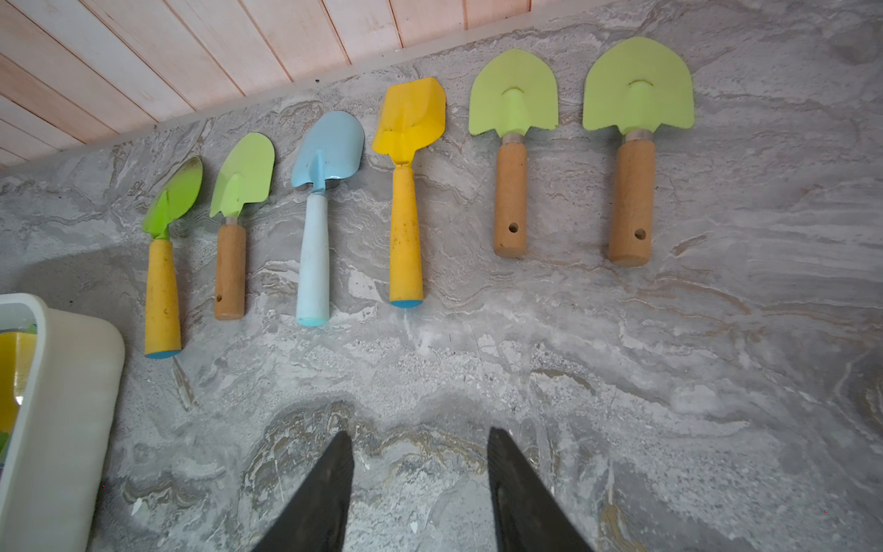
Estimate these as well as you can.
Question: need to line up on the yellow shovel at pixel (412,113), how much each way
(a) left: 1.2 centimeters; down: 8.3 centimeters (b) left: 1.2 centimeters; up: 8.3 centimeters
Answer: b

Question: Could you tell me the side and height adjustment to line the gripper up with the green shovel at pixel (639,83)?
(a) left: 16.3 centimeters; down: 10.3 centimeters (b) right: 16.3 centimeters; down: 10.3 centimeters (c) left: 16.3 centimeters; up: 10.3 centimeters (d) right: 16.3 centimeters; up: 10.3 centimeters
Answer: d

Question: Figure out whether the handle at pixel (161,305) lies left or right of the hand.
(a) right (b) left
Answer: b

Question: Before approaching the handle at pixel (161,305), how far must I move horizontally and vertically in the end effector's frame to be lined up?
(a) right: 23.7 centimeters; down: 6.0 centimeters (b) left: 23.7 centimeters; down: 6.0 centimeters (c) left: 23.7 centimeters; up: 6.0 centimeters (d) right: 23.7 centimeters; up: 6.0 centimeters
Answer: b

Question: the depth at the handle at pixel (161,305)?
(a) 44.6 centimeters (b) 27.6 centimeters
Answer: b

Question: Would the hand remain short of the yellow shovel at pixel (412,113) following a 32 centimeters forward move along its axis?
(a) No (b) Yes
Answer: a

